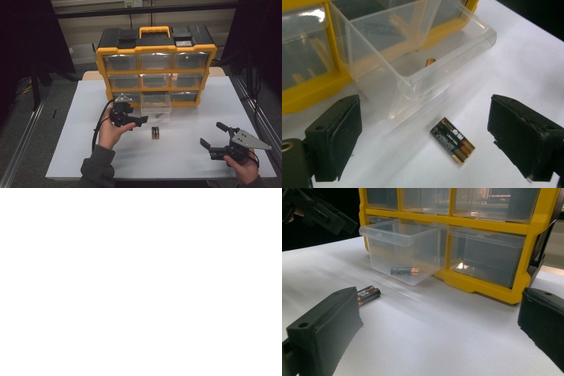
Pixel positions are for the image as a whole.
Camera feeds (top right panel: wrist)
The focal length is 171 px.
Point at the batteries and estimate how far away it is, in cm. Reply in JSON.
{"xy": [453, 146], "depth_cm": 19.0}
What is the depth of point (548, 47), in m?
0.367
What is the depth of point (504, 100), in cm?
8.6
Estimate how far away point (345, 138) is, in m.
0.075
